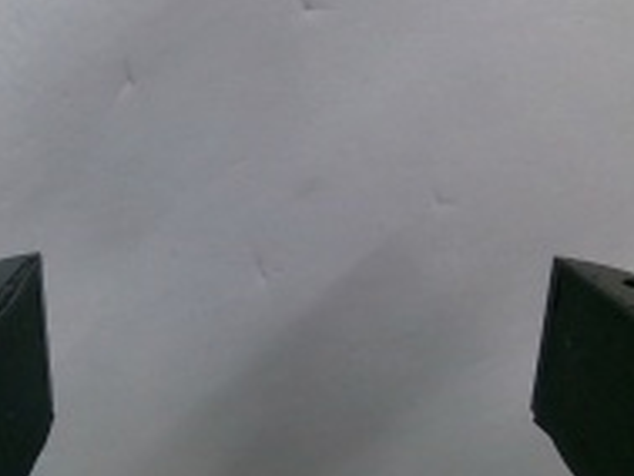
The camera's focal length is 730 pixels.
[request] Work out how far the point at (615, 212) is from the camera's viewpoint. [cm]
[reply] Close to 14.5 centimetres.
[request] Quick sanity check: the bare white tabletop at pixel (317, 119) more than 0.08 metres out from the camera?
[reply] Yes.
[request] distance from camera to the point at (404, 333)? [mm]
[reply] Somewhere near 148 millimetres.
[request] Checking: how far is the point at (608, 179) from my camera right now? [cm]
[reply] About 14.4 centimetres from the camera.
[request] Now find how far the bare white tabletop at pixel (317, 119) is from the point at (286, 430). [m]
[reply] I get 0.063 metres.
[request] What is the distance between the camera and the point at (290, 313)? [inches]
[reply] 5.8 inches.
